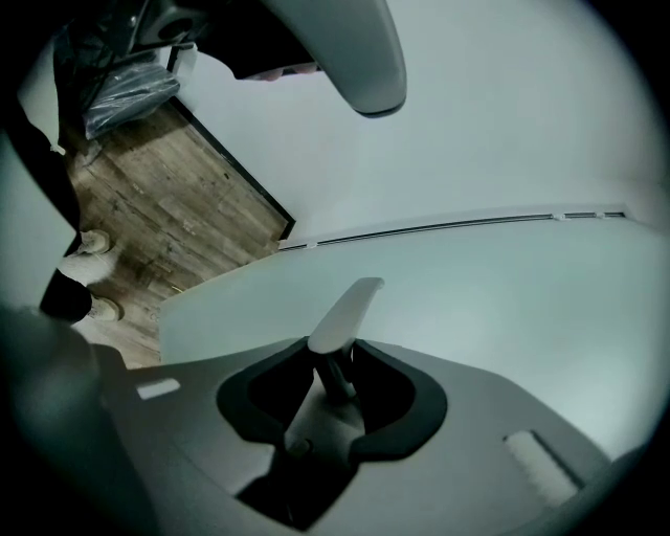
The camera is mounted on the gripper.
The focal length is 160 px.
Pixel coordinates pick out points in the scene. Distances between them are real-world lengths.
Input: Checking: how far is the spot at pixel 297,148 from the spot at pixel 254,178?
Output: My estimate is 410 millimeters.
Input: Compute the norm of the vector from the spot at pixel 366,210 to the spot at pixel 236,158.
Output: It's about 879 millimeters.
Input: Is the spot at pixel 297,148 farther from the camera than the spot at pixel 236,158, or is it the other way around?
Output: The more distant is the spot at pixel 236,158.
Input: In this picture, how far from the camera is the spot at pixel 223,215?
Output: 787 millimeters from the camera.
Input: Estimate depth: the spot at pixel 360,231.
Output: It's roughly 795 millimeters from the lens.
Input: Between the spot at pixel 360,231 and the spot at pixel 380,157, what's the distance?
Output: About 365 millimeters, straight-line.
Input: What is the distance between the camera and the spot at pixel 380,157?
Output: 605 millimeters or so.
Input: What distance separates the spot at pixel 254,178 from the camera?
Output: Approximately 897 millimeters.
